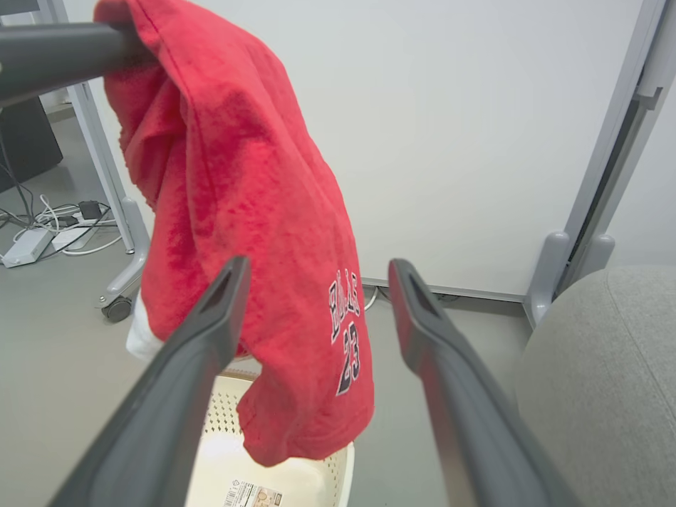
**Question:** Of the spot at <57, 346> and the spot at <242, 17>, which sits deeper in the scene?
**Answer:** The spot at <57, 346>.

**Question:** How far is the spot at <399, 427> from me, looking through this camera?
**Answer:** Approximately 23.7 inches.

**Question:** The spot at <427, 44> is how far from the camera?
**Answer:** Approximately 21.1 inches.

**Question:** The spot at <518, 121> — depth?
**Answer:** Approximately 22.6 inches.

**Question:** How much distance separates the camera from the spot at <310, 81>?
**Answer:** Approximately 23.5 inches.

**Question:** Depth reading at the spot at <518, 166>?
**Answer:** Approximately 24.1 inches.

**Question:** If you measured straight from the spot at <57, 346> to the spot at <518, 166> with a ruler, what would you get?
**Answer:** Approximately 40.4 inches.

